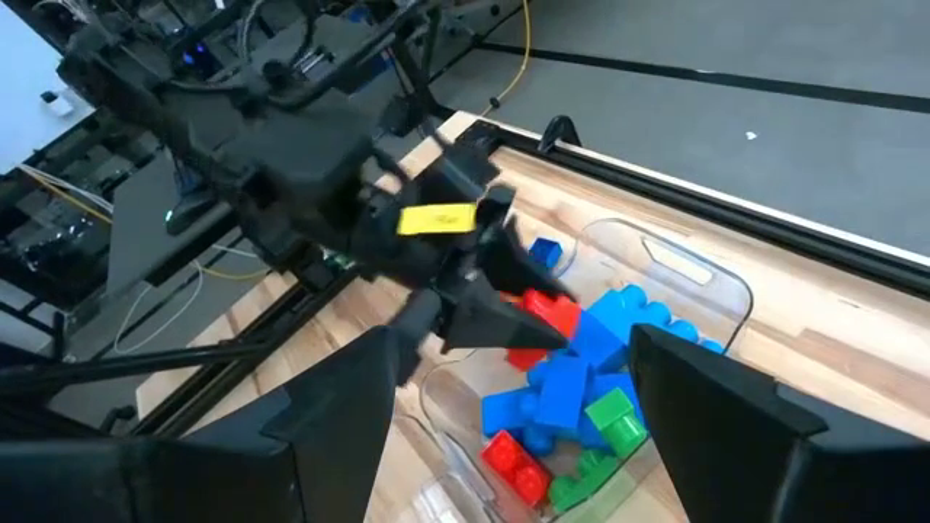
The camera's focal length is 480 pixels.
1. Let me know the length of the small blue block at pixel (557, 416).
6.4 cm
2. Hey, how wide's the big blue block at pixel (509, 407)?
3.4 cm
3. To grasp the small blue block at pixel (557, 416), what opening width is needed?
3.6 cm
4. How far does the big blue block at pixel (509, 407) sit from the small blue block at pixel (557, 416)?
6.6 cm
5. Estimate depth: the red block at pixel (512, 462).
40.1 cm
